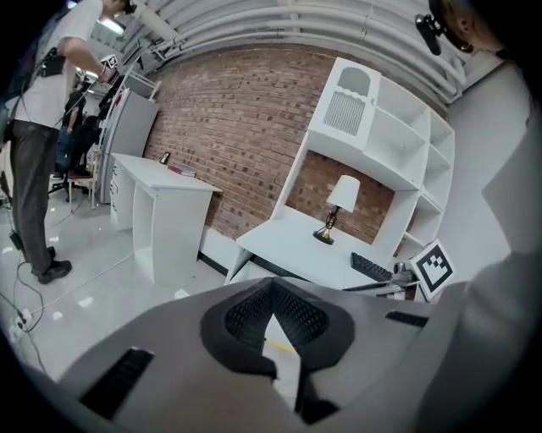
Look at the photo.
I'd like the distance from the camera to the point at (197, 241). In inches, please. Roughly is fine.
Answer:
40 in
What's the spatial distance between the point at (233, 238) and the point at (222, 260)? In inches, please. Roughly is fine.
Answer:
11 in
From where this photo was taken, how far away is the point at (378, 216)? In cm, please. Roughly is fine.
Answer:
80 cm
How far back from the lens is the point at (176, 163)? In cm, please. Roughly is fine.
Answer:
116 cm
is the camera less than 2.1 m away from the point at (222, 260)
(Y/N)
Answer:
Y
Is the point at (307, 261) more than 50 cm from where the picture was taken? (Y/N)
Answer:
N
